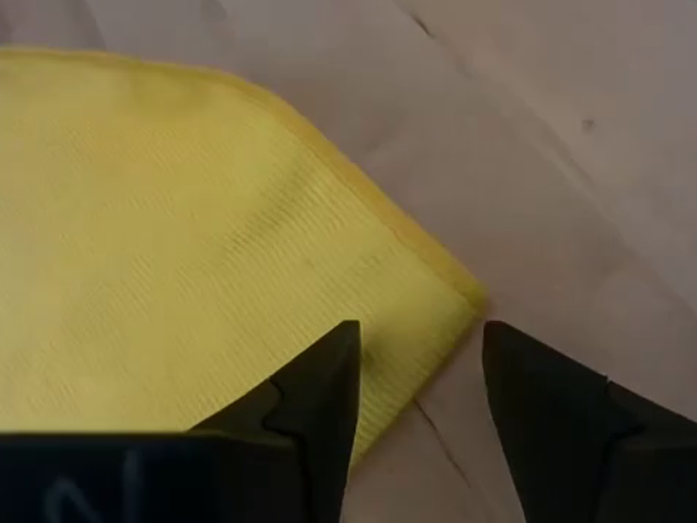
[request] Need depth of the spot at pixel <574, 397> from the camera.
1) 0.5 inches 2) 2.6 inches 3) 1.5 inches 4) 0.8 inches
[reply] 2)
[request] Could you estimate how far the spot at pixel <343, 191> is from the camera?
1) 2.7 inches 2) 5.1 inches
[reply] 2)
[request] Let me know how far beyond the spot at pixel <575, 484> the spot at pixel <121, 297> sits along the viewing direction.
1) 1.6 inches 2) 0.8 inches 3) 3.3 inches 4) 0.4 inches
[reply] 3)
[request] Estimate the distance between the camera and the spot at pixel <143, 73>.
1) 6.0 inches 2) 21.3 inches 3) 11.3 inches 4) 40.3 inches
[reply] 1)
[request] how far away is the spot at pixel <641, 21> from the camera in this shot
1) 4.7 inches 2) 2.2 inches
[reply] 1)
[request] How far into the scene is the spot at pixel <488, 340>, counting from the camera?
1) 2.0 inches 2) 3.9 inches
[reply] 2)
[request] Taking depth into account, what's the distance between the spot at pixel <143, 73> and the spot at pixel <575, 484>?
1) 4.1 inches 2) 1.7 inches 3) 6.2 inches 4) 2.7 inches
[reply] 3)
